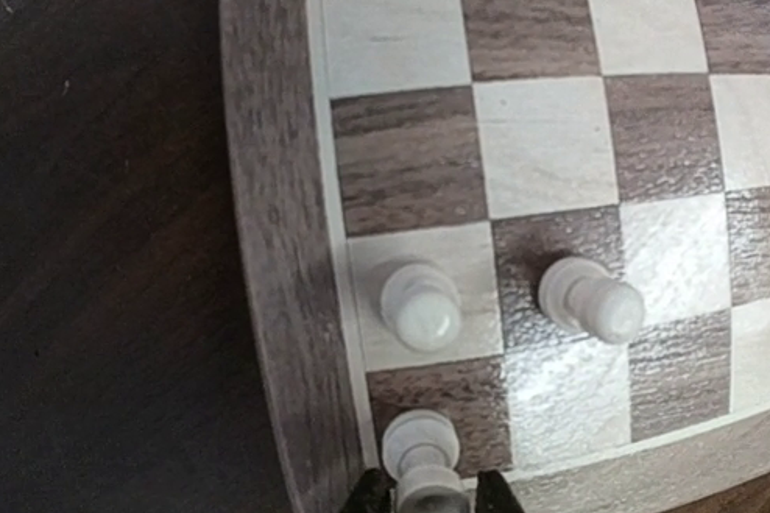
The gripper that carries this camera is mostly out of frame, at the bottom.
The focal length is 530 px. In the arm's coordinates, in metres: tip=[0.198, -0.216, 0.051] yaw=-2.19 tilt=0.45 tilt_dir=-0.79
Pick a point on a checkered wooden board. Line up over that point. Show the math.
Checkered wooden board: pixel (675, 108)
Spot straight below the gripper: (434, 493)
Error right in the image ~ 0.059 m
Error up in the image ~ 0.080 m
Image right, in the arm's axes = (cos(yaw), sin(yaw)) = (cos(-2.19), sin(-2.19)) = (-0.580, -0.814)
Image up, in the arm's axes = (-sin(yaw), cos(yaw)) = (0.814, -0.580)
Move = error right * image right + error up * image up = 0.059 * (-0.580, -0.814) + 0.080 * (0.814, -0.580) = (0.031, -0.094) m
Goal = tip + move = (0.198, -0.216) + (0.031, -0.094) = (0.229, -0.310) m
Length of the move = sqrt(0.031**2 + (-0.094)**2) = 0.099 m
Lined up already (within 0.02 m)? 0.099 >= 0.02, so no
